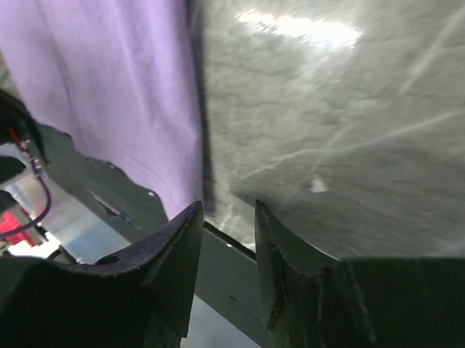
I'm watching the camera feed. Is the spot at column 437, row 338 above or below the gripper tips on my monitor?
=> below
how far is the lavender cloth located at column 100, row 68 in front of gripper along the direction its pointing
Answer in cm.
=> around 7 cm
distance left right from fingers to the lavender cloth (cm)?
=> left by 8 cm
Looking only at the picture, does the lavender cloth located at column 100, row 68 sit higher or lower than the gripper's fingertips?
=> higher
